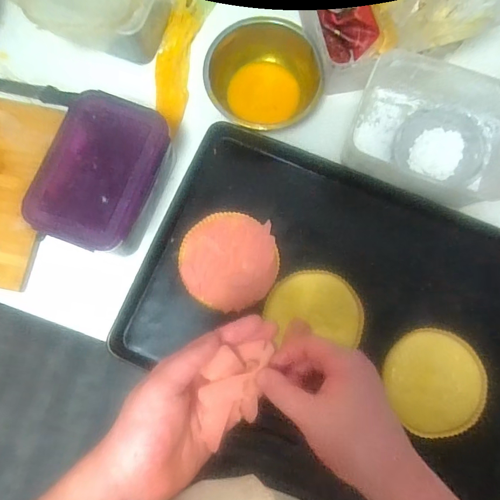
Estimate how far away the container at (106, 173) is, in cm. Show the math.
Edge pixels: (133, 102), (70, 243)
Real size ~ 23.0 cm
Apparent size = sqrt((133 - 70)**2 + (243 - 102)**2) = 154 px
Focal length ~ 400 px
Distance from the camera = focal length * real size / apparent size = 400 * 23.0 / 154 = 59.7 cm
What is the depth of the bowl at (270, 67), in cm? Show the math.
Edge pixels: (202, 73), (322, 73)
Real size ~ 19.6 cm
Apparent size = 322 - 202 = 120 px
Distance from the camera = focal length * real size / apparent size = 400 * 19.6 / 120 = 65.3 cm
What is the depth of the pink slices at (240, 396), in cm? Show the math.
Edge pixels: (243, 342), (214, 453)
Real size ~ 10.3 cm
Apparent size = sqrt((243 - 214)**2 + (453 - 342)**2) = 115 px
Distance from the camera = focal length * real size / apparent size = 400 * 10.3 / 115 = 35.8 cm
